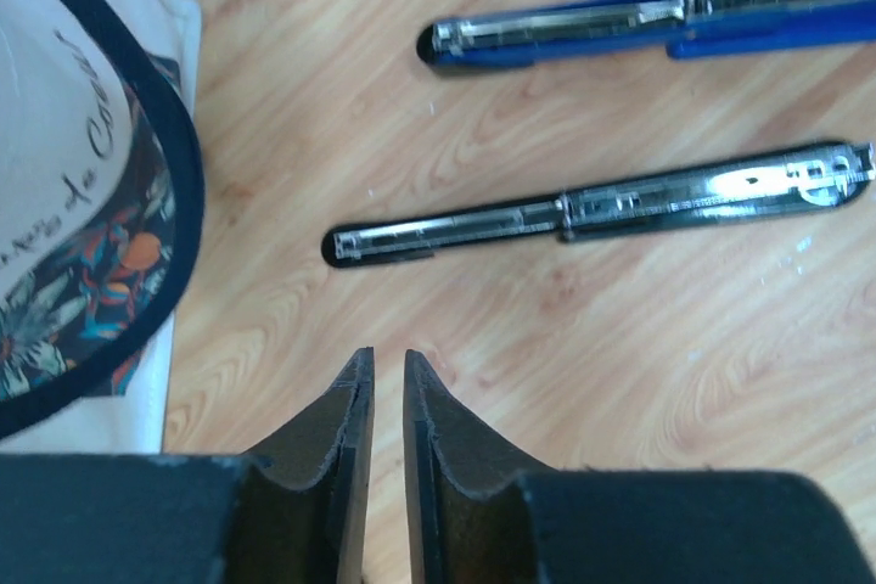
1. Say whether the arm needs to shift left or right to align with the tote bag near (13, 219).
left
2. how much further forward from the jaw tips to the tote bag near (13, 219)
roughly 2.6 inches
